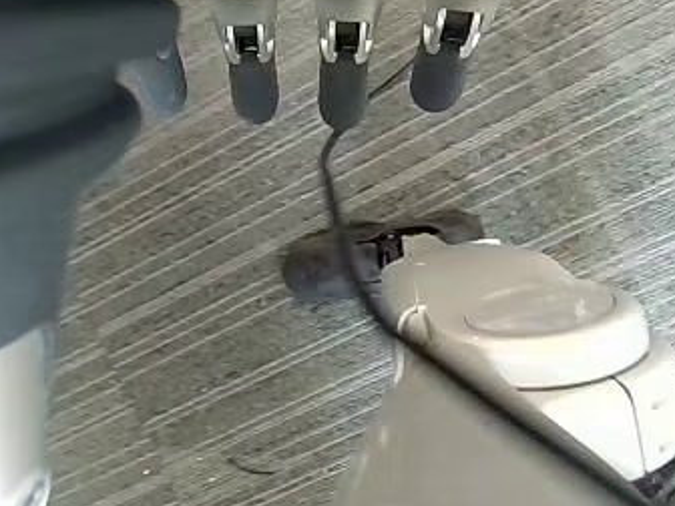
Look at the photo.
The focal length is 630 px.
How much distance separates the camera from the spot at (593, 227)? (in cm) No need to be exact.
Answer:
about 56 centimetres
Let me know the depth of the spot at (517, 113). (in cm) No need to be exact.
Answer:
about 55 centimetres
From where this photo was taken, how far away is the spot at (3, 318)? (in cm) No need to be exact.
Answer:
about 6 centimetres
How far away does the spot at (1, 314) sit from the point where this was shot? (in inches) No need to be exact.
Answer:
about 2 inches
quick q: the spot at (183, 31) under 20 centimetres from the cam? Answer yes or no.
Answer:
no
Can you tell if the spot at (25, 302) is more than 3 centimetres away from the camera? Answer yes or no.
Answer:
yes
